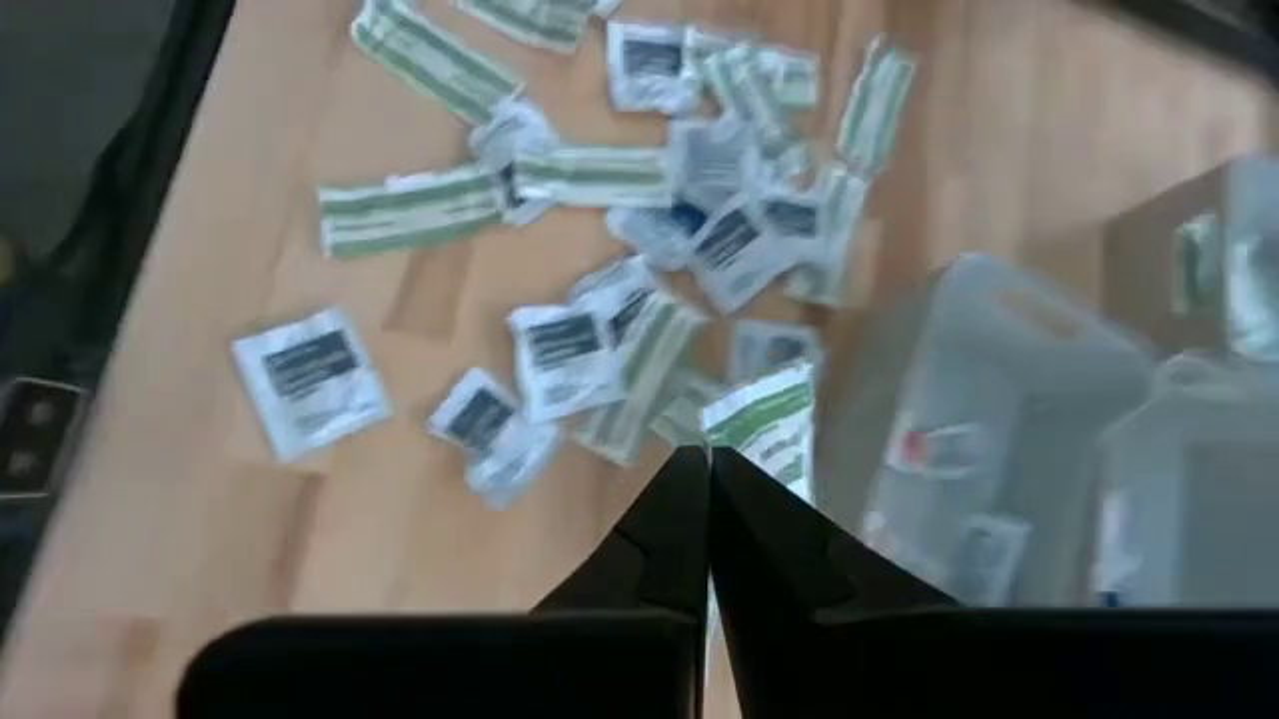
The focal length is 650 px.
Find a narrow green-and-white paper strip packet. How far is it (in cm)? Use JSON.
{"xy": [420, 210], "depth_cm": 31.3}
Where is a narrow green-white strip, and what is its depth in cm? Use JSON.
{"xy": [876, 100], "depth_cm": 40.1}
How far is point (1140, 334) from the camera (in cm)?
40.3
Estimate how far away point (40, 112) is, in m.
0.27
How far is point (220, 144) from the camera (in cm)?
29.2
